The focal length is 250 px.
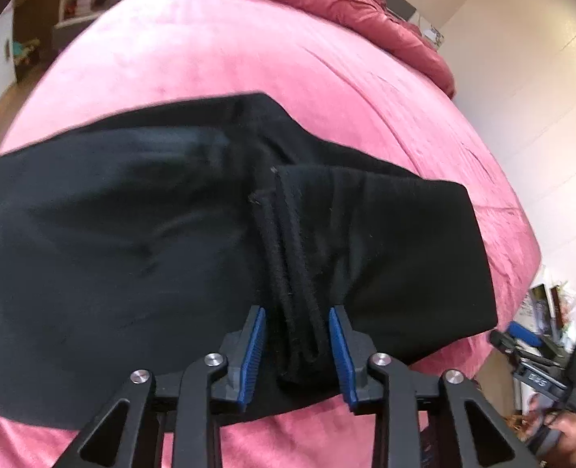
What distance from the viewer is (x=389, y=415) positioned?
48mm

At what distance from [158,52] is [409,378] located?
1.456 feet

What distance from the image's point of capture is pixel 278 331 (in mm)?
140

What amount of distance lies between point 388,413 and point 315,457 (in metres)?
0.140

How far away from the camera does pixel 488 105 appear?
1.327 meters

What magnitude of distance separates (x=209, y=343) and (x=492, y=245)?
0.545 metres

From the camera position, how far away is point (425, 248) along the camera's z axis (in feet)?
0.620

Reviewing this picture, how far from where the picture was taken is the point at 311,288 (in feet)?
0.449

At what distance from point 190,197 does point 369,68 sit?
0.635 metres

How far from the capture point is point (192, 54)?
11.25 inches

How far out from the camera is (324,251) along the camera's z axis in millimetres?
152

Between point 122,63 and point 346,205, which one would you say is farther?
point 122,63

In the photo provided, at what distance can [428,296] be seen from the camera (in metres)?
0.174

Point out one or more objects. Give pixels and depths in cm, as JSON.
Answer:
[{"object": "pink bed", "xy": [229, 50], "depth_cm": 32.3}]

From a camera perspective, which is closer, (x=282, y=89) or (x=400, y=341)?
(x=400, y=341)

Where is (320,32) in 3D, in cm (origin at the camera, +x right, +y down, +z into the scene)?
(9.1, -61.4, 57.8)

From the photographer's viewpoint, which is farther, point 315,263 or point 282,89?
point 282,89

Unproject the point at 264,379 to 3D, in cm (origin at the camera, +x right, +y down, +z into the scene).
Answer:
(-1.4, 8.5, 12.9)
